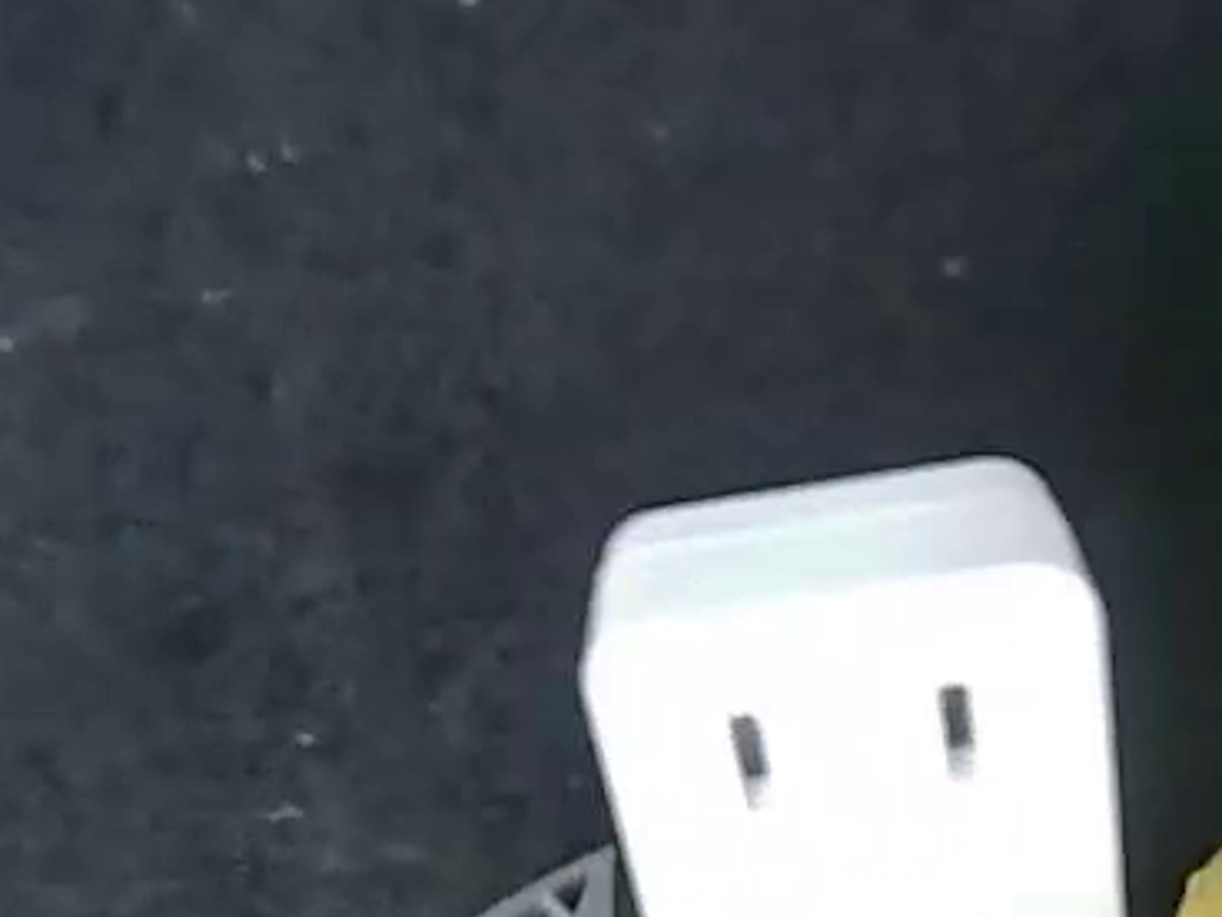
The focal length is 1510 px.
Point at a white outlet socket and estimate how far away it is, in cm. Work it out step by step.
Position in the image: (858, 828)
Opposite edges: (637, 893), (1115, 816)
Span in pixels = sqrt((1115 - 637)^2 + (893 - 816)^2) = 484 px
Actual span ≈ 2.7 cm
Depth = focal length * actual span / span in pixels = 1510 * 2.7 / 484 = 8.4 cm
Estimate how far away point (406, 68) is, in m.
0.078
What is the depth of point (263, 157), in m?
0.081
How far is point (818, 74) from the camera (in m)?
0.078
